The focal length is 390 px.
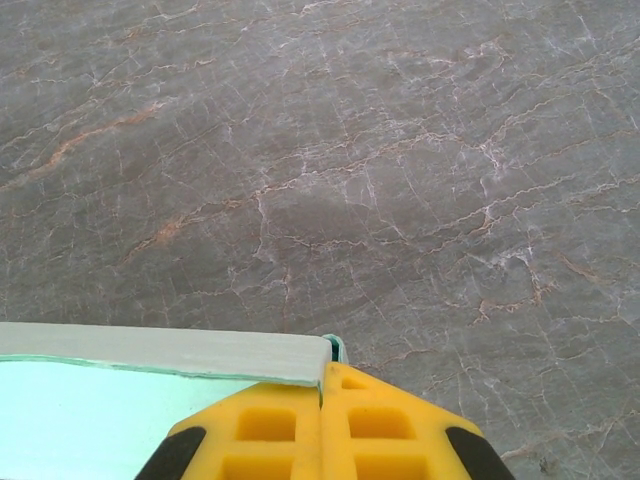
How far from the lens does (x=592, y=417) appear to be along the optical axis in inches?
7.30

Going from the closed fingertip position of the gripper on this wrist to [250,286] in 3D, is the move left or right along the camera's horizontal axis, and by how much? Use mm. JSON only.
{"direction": "left", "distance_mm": 43}

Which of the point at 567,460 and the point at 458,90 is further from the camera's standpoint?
the point at 458,90

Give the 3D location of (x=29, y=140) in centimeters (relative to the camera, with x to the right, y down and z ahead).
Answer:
(-22.0, -7.2, 28.8)

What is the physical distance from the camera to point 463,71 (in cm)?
27.1

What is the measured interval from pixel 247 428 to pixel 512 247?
0.639 ft

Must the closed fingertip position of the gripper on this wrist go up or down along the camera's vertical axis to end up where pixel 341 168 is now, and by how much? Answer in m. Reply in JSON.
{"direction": "up", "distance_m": 0.079}

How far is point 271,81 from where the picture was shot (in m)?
0.286

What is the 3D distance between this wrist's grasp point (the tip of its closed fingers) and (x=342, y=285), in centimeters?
13.0

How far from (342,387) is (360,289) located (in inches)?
5.60

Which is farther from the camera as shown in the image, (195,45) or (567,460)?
(195,45)

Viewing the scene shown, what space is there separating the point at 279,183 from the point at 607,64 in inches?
9.24

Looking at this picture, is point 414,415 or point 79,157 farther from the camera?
point 79,157

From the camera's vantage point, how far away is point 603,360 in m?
0.194

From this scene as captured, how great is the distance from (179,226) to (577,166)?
249 mm

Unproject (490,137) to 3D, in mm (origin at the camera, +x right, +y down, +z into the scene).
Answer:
(107, -64, 249)

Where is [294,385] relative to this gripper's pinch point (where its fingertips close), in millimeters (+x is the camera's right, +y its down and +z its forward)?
(-6, -5, -15)

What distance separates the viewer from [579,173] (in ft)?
0.766

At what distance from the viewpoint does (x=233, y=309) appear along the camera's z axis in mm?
224

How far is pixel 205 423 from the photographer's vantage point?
6.5cm

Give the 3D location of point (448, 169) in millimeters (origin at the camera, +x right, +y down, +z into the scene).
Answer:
(78, -42, 243)

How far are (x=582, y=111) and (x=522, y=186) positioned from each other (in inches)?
2.78

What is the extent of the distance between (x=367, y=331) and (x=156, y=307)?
0.406ft

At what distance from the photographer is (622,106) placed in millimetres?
248

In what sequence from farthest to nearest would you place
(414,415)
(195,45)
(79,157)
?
(195,45)
(79,157)
(414,415)

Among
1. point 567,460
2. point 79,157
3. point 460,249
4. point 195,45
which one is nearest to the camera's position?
point 567,460

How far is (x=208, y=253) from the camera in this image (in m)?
0.239
